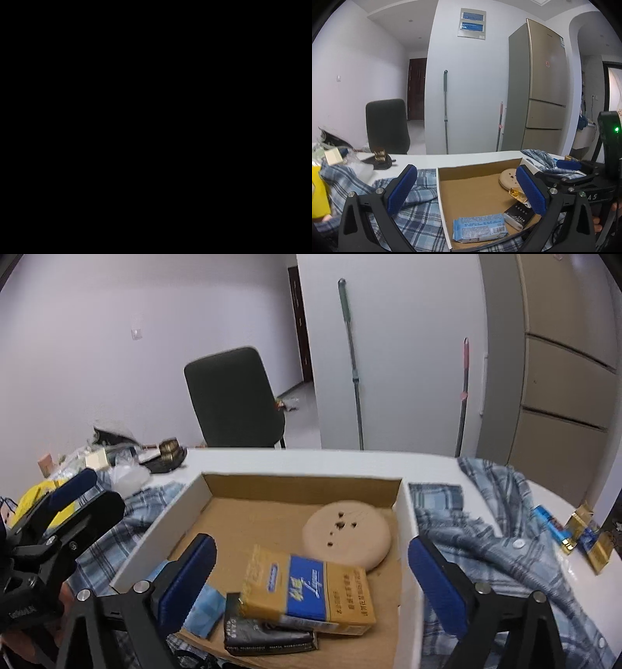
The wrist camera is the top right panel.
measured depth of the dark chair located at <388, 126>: 0.790 m.
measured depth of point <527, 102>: 0.910 m.
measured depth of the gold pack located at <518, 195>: 0.178 m.
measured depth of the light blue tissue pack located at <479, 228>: 0.130 m.
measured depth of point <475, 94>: 1.282 m.
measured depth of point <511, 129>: 1.236 m.
